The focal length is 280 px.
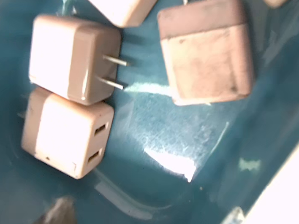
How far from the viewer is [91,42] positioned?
0.16 metres

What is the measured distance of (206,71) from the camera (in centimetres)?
13.1

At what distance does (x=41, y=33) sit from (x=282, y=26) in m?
0.14

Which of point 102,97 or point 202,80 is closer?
point 202,80

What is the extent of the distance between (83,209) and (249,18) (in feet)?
0.48

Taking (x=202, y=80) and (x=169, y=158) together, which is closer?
(x=202, y=80)

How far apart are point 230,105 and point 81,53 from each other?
0.09m

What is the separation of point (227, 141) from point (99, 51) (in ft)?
0.29

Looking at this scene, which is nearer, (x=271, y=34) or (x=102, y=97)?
(x=271, y=34)

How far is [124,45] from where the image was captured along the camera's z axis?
0.18m

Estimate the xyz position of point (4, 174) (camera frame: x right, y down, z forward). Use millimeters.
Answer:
(-84, 32, 200)

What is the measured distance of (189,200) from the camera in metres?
0.18

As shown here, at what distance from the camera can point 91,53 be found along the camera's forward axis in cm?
16.4

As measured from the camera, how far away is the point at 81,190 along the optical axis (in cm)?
20.5

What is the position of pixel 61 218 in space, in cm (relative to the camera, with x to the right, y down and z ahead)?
(-2.5, 2.9, 9.9)

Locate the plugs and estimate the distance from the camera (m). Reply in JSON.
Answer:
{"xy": [206, 54], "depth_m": 0.129}

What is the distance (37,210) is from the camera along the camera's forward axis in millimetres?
191

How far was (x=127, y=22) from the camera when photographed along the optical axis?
15.9 cm
